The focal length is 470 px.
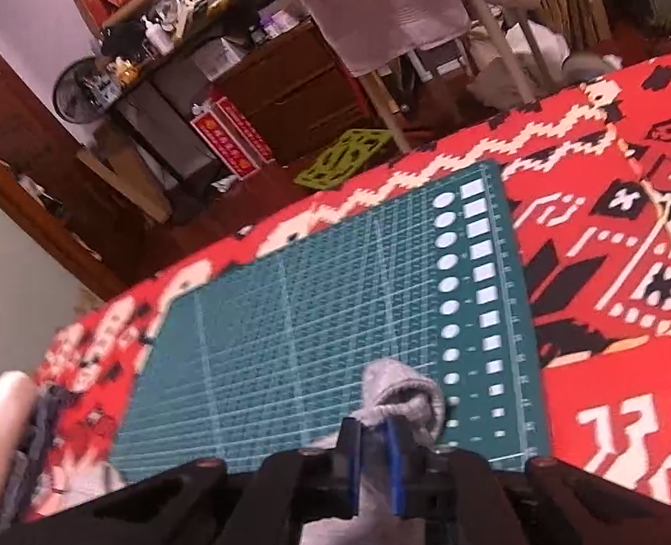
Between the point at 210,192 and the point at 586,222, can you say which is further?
the point at 210,192

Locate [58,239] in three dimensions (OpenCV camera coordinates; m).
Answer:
(-1.094, -0.151, 1.637)

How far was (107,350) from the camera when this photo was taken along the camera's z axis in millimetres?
444

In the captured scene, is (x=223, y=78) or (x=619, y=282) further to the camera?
(x=223, y=78)

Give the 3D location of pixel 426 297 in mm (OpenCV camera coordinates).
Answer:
(44, 12, 229)

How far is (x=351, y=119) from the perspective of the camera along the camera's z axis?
1785 millimetres

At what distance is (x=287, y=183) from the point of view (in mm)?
1843

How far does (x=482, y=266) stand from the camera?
22.0 cm

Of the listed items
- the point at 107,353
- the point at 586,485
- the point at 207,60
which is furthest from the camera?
the point at 207,60

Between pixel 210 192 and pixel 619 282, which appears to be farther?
pixel 210 192

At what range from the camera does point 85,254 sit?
68.56 inches

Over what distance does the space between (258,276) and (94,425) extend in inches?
7.80

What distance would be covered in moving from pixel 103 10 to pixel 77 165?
1000mm

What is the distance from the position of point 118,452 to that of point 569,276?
0.31m

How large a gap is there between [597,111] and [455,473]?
0.860 feet

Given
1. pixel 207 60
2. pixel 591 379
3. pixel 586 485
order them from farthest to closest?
pixel 207 60 > pixel 591 379 > pixel 586 485

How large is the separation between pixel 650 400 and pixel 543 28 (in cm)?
146.5

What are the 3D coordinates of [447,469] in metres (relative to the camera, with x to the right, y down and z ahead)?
(0.022, 0.038, 0.085)

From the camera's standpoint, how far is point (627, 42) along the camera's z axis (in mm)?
1178

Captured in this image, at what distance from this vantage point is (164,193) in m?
2.67

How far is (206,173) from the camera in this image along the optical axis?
2.44 m

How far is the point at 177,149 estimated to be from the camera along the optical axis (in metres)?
2.46

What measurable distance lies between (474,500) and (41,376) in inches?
25.51
